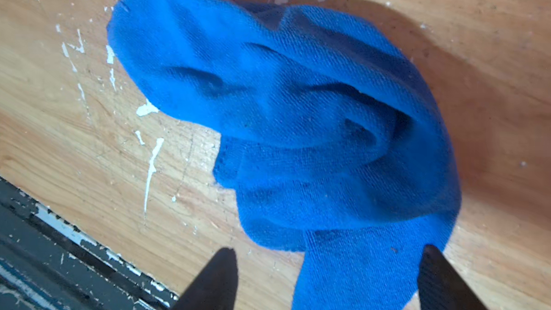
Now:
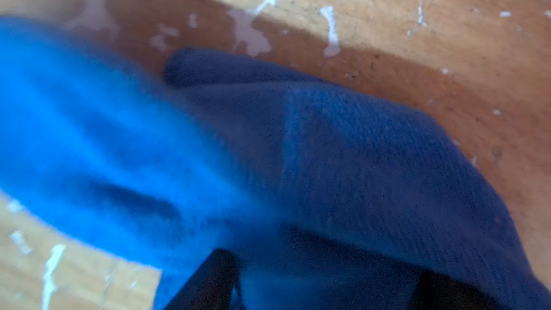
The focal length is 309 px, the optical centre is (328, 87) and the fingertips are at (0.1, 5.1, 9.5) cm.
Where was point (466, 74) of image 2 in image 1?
[401, 4]
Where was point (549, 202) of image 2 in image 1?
[465, 86]
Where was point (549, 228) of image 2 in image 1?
[467, 105]
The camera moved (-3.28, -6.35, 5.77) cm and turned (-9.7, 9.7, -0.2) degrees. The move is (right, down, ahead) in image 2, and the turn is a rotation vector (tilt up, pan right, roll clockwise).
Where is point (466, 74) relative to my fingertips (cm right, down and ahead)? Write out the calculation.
Same point in image 1: (401, 4)
Lens distortion: small
Corrected for the turn = (401, 4) rotated by (9.7, -9.7, 0.2) degrees = (350, -52)
Shift in y = -52 - 74 = -126 px
Pixels from centre = -52 - 87 = -139 px
Depth = (focal length * move down - pixels from centre * move ahead) / shift = (309 * (-6.35) - (-139) * 5.77) / (-126) = (-1962.15 - (-802.03)) / (-126) = -1160.12 / (-126) = 9.2 cm
Right of the camera = (x - centre x) * depth / focal length = (466 - 328) * 9.2 / 309 = 4.1 cm
Down from the camera = (y - centre y) * depth / focal length = (74 - 87) * 9.2 / 309 = -0.4 cm
From the fingertips = (right, down, depth) - fingertips = (4.1, -0.4, 9.2) - (0.1, 5.1, 9.5) = (4.0, -5.5, -0.3) cm
If I closed now, would that point be between the fingertips? no
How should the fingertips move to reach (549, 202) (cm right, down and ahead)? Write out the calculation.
Same point in image 1: (465, 86)
Lens distortion: small
Corrected for the turn = (465, 86) rotated by (9.7, -9.7, 0.2) degrees = (408, 35)
Shift in y = 35 - 202 = -167 px
Pixels from centre = 35 - 87 = -52 px
Depth = (focal length * move down - pixels from centre * move ahead) / shift = (309 * (-6.35) - (-52) * 5.77) / (-167) = (-1962.15 - (-300.04)) / (-167) = -1662.11 / (-167) = 10.0 cm
Right of the camera: about 7.2 cm
Down from the camera: about 3.5 cm
From the fingertips = (right, down, depth) - fingertips = (7.2, 3.5, 10.0) - (0.1, 5.1, 9.5) = (7.1, -1.6, 0.5) cm
If I closed now, would that point be between the fingertips? no
